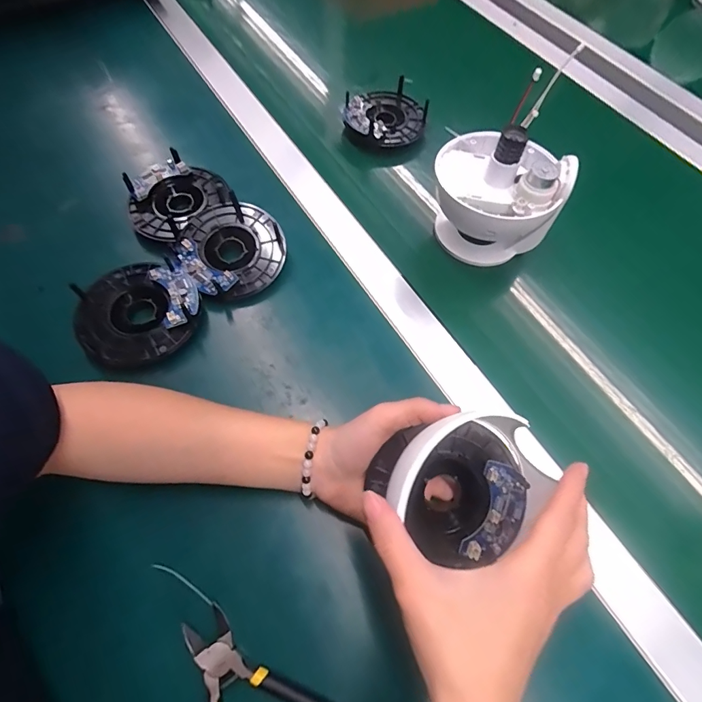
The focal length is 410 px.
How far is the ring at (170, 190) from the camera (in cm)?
42.7
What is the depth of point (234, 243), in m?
0.389
